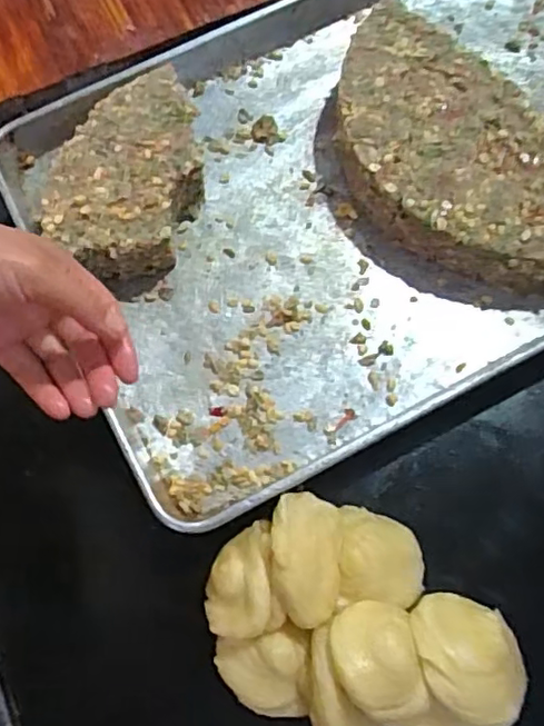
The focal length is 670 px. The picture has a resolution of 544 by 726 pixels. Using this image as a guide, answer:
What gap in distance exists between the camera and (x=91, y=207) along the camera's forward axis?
1.783ft

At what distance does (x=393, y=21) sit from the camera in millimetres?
612

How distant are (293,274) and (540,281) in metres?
0.207

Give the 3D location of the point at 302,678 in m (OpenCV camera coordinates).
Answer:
(0.020, 0.219, 0.474)

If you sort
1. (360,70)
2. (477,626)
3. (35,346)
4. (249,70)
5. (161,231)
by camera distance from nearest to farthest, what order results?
(35,346) < (477,626) < (161,231) < (360,70) < (249,70)

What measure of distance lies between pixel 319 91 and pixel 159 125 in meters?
0.181

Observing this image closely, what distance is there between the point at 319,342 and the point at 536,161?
23.5 cm

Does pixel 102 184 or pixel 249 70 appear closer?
pixel 102 184

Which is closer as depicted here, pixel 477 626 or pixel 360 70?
pixel 477 626

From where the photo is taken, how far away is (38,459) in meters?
0.545

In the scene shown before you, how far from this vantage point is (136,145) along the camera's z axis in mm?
564

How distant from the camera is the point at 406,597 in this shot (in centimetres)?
49.8

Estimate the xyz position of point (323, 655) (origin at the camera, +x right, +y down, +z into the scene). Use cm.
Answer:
(3.4, 19.6, 45.9)

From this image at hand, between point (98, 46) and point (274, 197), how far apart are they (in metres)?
0.226

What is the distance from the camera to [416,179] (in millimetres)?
562

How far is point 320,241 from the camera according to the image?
0.606 metres

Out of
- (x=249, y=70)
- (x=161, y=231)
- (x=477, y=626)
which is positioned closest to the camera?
(x=477, y=626)

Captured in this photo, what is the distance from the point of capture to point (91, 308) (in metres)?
0.360

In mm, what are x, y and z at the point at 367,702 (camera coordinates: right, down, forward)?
(60, 216, 438)

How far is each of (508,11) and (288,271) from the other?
375 mm

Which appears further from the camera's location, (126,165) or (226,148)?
(226,148)

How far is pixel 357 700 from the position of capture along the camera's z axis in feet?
1.438

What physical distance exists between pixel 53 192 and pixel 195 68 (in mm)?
204
